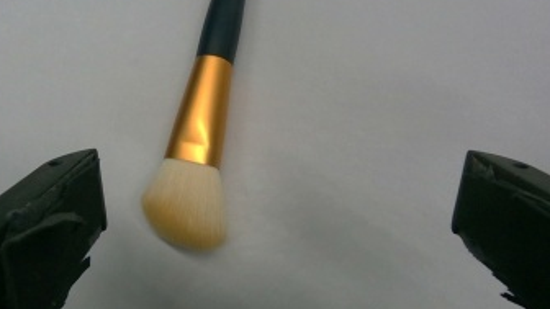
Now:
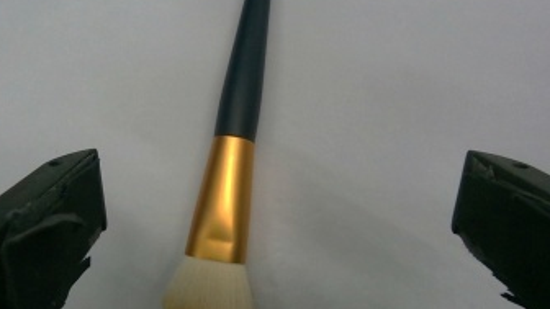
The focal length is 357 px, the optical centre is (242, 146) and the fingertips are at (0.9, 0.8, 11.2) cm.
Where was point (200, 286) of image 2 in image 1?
[178, 183]
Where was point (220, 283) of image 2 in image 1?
[195, 180]
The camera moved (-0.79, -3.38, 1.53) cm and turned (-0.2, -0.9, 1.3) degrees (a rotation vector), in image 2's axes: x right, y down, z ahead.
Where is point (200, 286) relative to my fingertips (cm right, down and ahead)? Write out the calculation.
In image 1: (178, 183)
Lens distortion: small
With the camera's turn undone = (178, 183) rotated by (0.2, 0.9, -1.3) degrees = (185, 183)
Disparity in y = 183 − 286 = -103 px
Pixels from centre = 183 − 146 = 37 px
Depth = (focal length × move down − pixels from centre × move ahead) ÷ disparity = (357 × (-3.38) − 37 × 1.53) ÷ (-103) = (-1206.66 − 56.61) ÷ (-103) = -1263.27 ÷ (-103) = 12.3 cm
Right of the camera = (x − centre x) × depth ÷ focal length = (200 − 242) × 12.3 ÷ 357 = -1.4 cm
Down from the camera = (y − centre y) × depth ÷ focal length = (286 − 146) × 12.3 ÷ 357 = 4.8 cm
From the fingertips = (right, down, depth) − fingertips = (-1.4, 4.8, 12.3) − (0.9, 0.8, 11.2) = (-2.3, 4.0, 1.1) cm
Is that point where the fingertips would close? no
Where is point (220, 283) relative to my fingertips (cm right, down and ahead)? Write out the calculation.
In image 1: (195, 180)
Lens distortion: small
With the camera's turn undone = (195, 180) rotated by (0.2, 0.9, -1.3) degrees = (201, 180)
Disparity in y = 180 − 283 = -103 px
Pixels from centre = 180 − 146 = 34 px
Depth = (focal length × move down − pixels from centre × move ahead) ÷ disparity = (357 × (-3.38) − 34 × 1.53) ÷ (-103) = (-1206.66 − 52.02) ÷ (-103) = -1258.68 ÷ (-103) = 12.2 cm
Right of the camera = (x − centre x) × depth ÷ focal length = (220 − 242) × 12.2 ÷ 357 = -0.8 cm
Down from the camera = (y − centre y) × depth ÷ focal length = (283 − 146) × 12.2 ÷ 357 = 4.7 cm
From the fingertips = (right, down, depth) − fingertips = (-0.8, 4.7, 12.2) − (0.9, 0.8, 11.2) = (-1.7, 3.9, 1.0) cm
Is that point where the fingertips would close? no
